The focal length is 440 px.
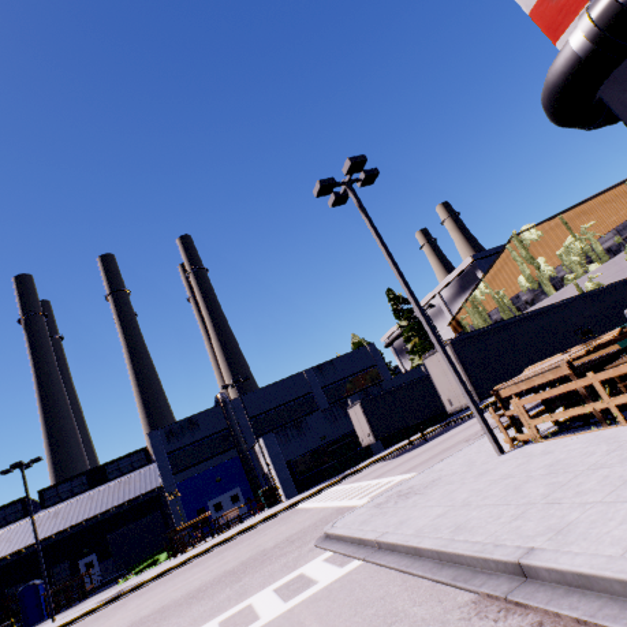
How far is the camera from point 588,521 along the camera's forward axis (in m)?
5.81

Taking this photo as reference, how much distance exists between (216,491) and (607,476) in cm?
3799

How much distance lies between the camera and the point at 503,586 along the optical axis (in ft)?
18.7

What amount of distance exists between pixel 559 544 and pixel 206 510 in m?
38.6

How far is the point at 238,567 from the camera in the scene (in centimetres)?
1692

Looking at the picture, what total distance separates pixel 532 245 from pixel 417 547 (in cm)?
2889

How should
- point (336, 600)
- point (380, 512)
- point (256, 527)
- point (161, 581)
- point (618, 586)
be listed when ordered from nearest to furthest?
point (618, 586), point (336, 600), point (380, 512), point (161, 581), point (256, 527)

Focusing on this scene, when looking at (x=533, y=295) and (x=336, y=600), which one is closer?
(x=336, y=600)

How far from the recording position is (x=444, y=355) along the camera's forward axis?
1315 centimetres

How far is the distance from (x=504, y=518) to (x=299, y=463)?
1148 inches

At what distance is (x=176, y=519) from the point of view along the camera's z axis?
3824cm

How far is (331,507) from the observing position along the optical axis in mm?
20745

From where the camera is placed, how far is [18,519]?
145ft

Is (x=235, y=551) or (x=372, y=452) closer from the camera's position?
(x=235, y=551)

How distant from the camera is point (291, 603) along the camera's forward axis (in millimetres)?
9503

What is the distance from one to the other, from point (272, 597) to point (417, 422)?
21282 mm

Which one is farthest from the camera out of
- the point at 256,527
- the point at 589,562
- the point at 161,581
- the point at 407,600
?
the point at 256,527

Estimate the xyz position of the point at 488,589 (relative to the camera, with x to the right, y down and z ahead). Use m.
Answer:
(2.23, 3.51, 5.80)

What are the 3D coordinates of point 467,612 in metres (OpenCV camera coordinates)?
(1.91, 3.70, 5.65)

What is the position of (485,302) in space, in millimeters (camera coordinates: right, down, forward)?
(14798, -1015, 37668)

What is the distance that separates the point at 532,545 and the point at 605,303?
2075 centimetres

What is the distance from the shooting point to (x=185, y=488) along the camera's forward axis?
1555 inches
